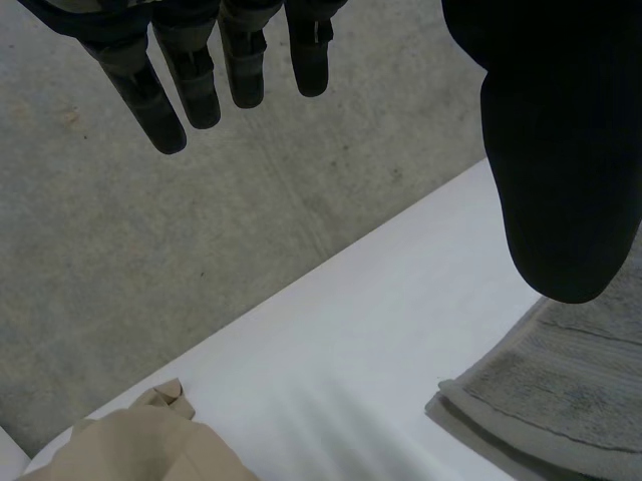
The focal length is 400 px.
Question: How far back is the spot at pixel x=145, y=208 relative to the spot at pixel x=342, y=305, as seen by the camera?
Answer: 10.8 cm.

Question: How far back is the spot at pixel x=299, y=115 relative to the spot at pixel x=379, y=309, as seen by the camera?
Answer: 24.9 cm.

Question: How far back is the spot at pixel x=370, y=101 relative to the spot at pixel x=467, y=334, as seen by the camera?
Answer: 41.8 cm.

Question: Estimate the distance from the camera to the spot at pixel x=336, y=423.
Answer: 32.1 cm.

